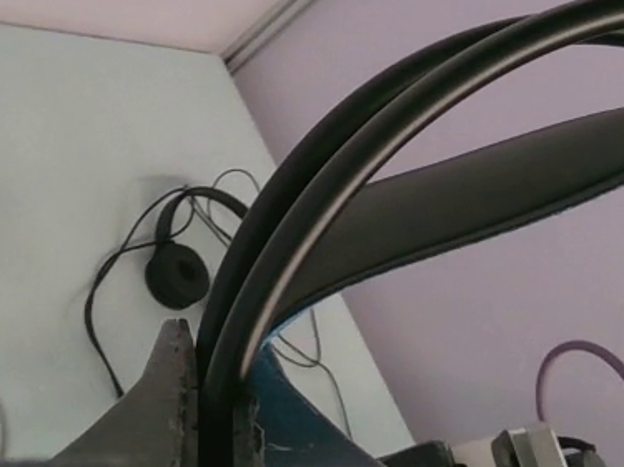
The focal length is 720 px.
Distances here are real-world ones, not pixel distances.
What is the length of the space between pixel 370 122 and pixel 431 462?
364mm

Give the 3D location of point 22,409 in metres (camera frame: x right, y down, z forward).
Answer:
(-0.241, 0.146, 0.567)

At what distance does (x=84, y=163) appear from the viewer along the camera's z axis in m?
0.76

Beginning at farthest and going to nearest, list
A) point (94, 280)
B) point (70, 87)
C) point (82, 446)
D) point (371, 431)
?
point (371, 431), point (70, 87), point (94, 280), point (82, 446)

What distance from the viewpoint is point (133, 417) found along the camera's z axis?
8.8cm

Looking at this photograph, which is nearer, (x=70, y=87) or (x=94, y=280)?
(x=94, y=280)

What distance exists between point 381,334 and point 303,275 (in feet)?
3.10

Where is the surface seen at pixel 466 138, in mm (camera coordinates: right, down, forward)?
(197, -123, 958)

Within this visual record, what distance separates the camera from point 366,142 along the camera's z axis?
0.341ft

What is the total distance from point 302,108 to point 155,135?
27.4 centimetres

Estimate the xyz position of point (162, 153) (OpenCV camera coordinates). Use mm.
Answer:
(-187, -98, 871)

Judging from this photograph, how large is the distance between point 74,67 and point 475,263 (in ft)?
1.85

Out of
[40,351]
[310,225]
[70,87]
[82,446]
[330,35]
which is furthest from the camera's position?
[330,35]

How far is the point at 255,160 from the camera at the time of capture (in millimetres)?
1021

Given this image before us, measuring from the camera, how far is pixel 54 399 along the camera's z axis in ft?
1.95

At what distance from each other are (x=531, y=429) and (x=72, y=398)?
393 millimetres

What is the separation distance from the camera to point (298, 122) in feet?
3.55

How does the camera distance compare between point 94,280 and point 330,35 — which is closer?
point 94,280

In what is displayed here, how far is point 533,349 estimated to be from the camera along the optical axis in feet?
3.07

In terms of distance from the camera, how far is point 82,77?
2.712 feet

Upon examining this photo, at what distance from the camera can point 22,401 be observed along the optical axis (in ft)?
1.87

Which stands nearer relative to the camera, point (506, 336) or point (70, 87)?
point (70, 87)

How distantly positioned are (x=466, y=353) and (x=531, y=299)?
0.11 meters
